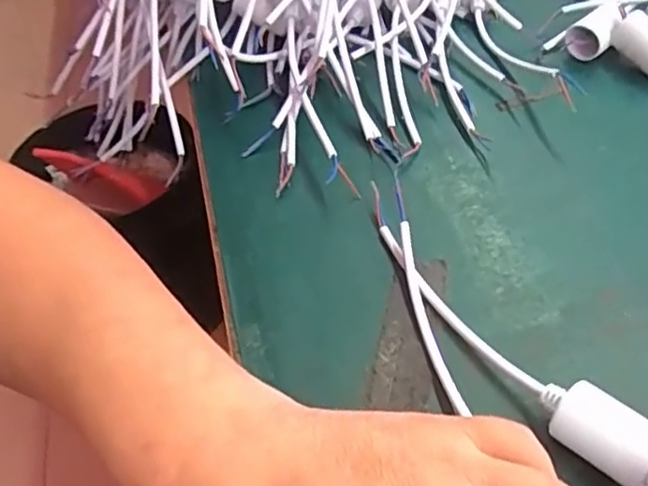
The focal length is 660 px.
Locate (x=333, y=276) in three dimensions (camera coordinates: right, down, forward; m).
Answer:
(0.006, 0.019, 0.366)

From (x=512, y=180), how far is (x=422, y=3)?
0.561 ft

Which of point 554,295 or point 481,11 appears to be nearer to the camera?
point 554,295

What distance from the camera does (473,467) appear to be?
203 millimetres

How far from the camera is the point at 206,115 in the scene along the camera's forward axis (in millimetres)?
475

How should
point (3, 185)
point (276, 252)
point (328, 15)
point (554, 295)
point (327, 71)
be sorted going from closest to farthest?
point (3, 185) → point (554, 295) → point (276, 252) → point (328, 15) → point (327, 71)

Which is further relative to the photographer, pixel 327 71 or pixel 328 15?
pixel 327 71

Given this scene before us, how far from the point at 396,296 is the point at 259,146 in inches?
5.98

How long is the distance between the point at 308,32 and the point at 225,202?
161 mm

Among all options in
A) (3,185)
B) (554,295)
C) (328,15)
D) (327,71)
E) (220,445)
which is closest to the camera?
(220,445)

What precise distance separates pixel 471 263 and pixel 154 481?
0.21m

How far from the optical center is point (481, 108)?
447 mm

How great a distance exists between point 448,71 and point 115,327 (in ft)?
1.02

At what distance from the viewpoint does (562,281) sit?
348mm

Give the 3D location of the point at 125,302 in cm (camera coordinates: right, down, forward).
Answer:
(-7.6, 2.3, 25.8)

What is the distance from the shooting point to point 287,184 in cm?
41.3

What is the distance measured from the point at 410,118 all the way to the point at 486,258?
0.13m

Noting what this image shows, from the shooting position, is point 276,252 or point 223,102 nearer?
point 276,252

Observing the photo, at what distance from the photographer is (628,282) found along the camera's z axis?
0.34 meters

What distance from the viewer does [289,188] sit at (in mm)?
413

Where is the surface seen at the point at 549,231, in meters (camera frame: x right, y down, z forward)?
(0.129, -0.006, 0.374)

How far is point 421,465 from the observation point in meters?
0.20

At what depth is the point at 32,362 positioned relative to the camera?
26.8 cm
